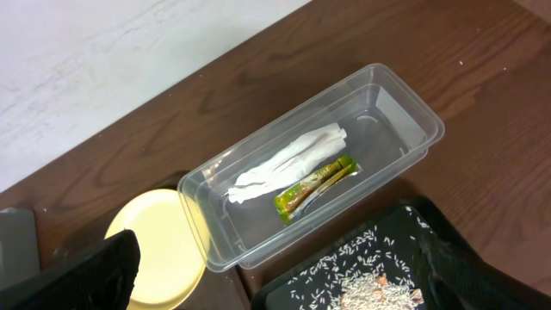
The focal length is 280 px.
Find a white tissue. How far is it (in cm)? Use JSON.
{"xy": [320, 143], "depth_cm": 42.2}
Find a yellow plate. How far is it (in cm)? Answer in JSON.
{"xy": [151, 215], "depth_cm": 47.0}
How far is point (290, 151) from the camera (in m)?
0.429
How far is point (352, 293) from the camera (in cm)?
36.5
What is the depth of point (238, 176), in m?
0.430
